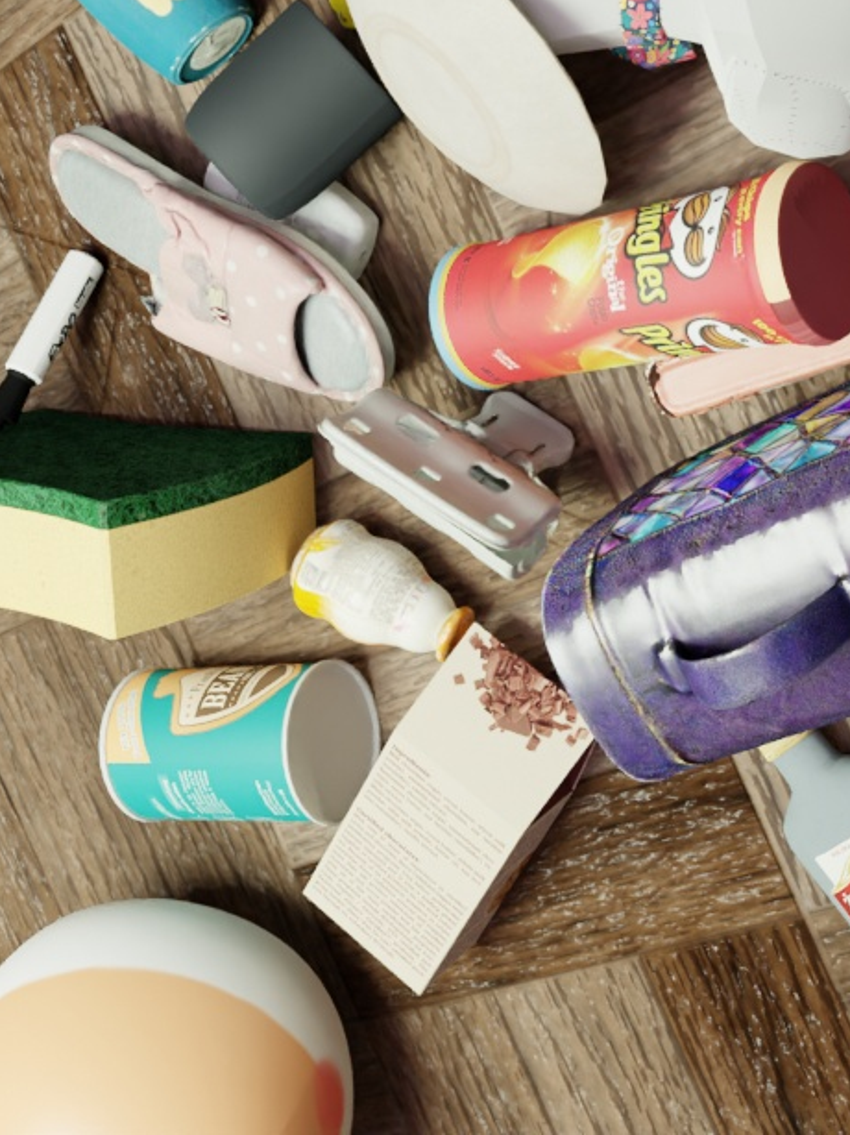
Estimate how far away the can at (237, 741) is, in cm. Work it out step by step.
Edges: (97, 741), (380, 741)
Physical size across the line of sight: about 17.6 cm
Size in the image = 380 - 97 = 283 px
Focal length: about 1700 px
Depth = focal length * physical size / size in the image = 1700 * 17.6 / 283 = 105.7 cm
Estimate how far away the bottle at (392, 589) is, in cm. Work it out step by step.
Edges: (300, 548), (458, 640)
Physical size across the line of sight: about 10.9 cm
Size in the image = sqrt((458 - 300)^2 + (640 - 548)^2) = 183 px
Depth = focal length * physical size / size in the image = 1700 * 10.9 / 183 = 101.3 cm
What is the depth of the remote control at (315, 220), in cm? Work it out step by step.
Edges: (208, 164), (370, 260)
Physical size across the line of sight: about 11.1 cm
Size in the image = sqrt((370 - 208)^2 + (260 - 164)^2) = 188 px
Depth = focal length * physical size / size in the image = 1700 * 11.1 / 188 = 100.4 cm
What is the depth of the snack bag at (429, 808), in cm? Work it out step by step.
Edges: (539, 672), (359, 944)
Physical size across the line of sight: about 19.4 cm
Size in the image = sqrt((539 - 359)^2 + (944 - 672)^2) = 326 px
Depth = focal length * physical size / size in the image = 1700 * 19.4 / 326 = 101.2 cm
